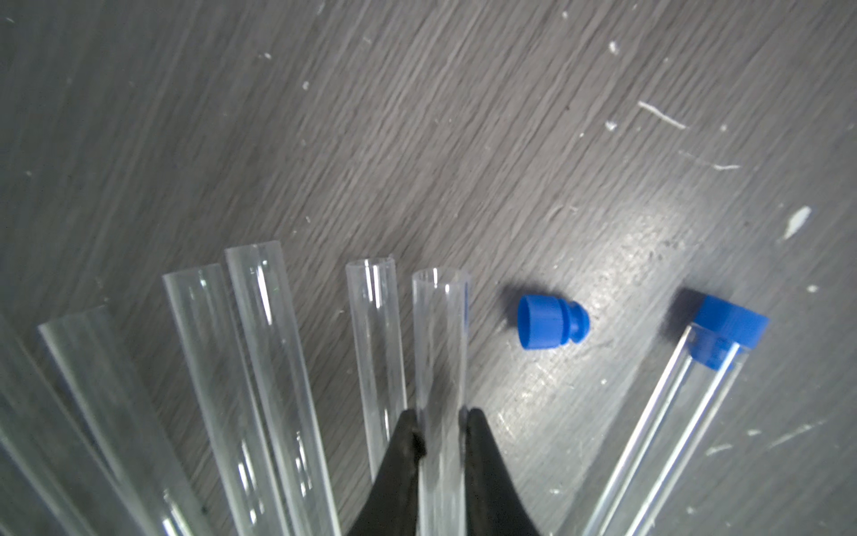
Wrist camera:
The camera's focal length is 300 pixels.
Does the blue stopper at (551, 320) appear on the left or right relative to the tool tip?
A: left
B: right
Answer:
B
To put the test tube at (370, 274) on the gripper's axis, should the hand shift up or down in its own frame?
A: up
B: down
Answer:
A
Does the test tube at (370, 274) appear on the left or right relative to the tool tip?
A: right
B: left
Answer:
B
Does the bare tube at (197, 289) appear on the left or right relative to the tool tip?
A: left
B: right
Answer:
A
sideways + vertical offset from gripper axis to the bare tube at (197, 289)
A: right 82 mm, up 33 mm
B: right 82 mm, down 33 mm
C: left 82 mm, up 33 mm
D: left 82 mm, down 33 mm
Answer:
C
